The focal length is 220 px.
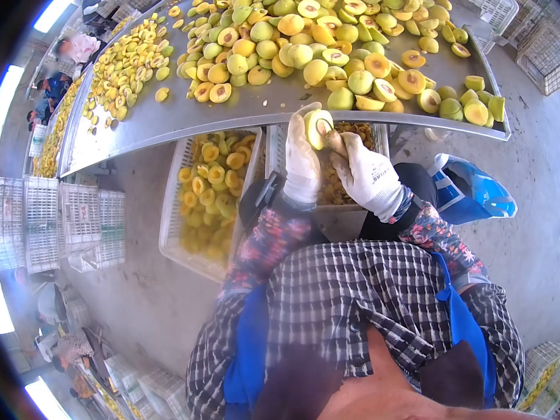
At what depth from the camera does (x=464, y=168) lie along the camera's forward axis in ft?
1.69

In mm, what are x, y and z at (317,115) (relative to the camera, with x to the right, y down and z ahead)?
(50, -133, 279)

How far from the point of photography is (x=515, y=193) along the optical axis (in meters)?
0.51

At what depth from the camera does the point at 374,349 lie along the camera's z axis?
17.1cm

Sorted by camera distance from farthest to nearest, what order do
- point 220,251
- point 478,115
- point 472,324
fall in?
1. point 220,251
2. point 478,115
3. point 472,324

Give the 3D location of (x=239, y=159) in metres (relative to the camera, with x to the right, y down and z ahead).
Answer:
(-0.136, -0.167, 0.691)

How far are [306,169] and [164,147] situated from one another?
1.21 meters

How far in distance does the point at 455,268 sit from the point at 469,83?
0.44 meters

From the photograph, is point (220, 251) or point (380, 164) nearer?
point (380, 164)

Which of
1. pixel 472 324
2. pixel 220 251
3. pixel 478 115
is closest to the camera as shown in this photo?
pixel 472 324

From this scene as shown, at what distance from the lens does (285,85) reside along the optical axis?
0.46m

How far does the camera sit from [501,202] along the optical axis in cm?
40.5

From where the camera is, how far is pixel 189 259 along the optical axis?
750 millimetres

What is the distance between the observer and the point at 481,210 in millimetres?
402

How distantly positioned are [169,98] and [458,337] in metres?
0.87

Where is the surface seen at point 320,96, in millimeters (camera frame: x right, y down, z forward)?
(83, -257, 430)

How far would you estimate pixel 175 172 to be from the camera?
732mm

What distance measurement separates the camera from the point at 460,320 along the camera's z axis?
14.6cm

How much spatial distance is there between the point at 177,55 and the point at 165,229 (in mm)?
676

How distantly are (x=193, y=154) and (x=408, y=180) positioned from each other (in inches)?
29.12

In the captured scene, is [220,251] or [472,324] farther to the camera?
[220,251]

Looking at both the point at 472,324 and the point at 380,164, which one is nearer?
the point at 472,324

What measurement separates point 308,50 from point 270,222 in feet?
1.20
